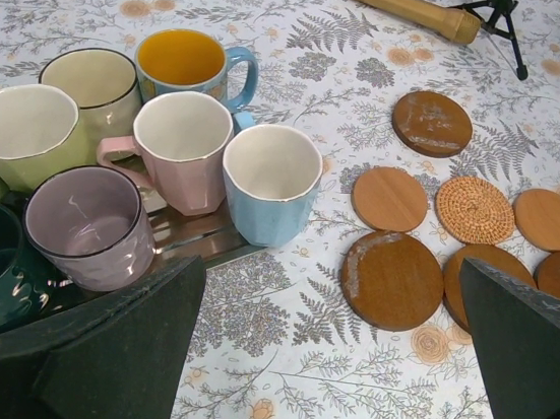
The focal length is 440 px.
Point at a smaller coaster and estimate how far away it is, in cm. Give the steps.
Location: (432, 124)
Edges: (395, 106), (468, 142)
Apparent size = √((468 - 395)² + (142 - 106)²) = 81 px
Physical size ≈ 10.9 cm
Depth = focal length · physical size / apparent size = 440 · 10.9 / 81 = 59.2 cm
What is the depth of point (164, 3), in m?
0.631
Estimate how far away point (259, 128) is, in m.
0.381
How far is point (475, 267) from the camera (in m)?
0.137
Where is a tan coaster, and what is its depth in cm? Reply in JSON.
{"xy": [474, 208], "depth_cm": 52.7}
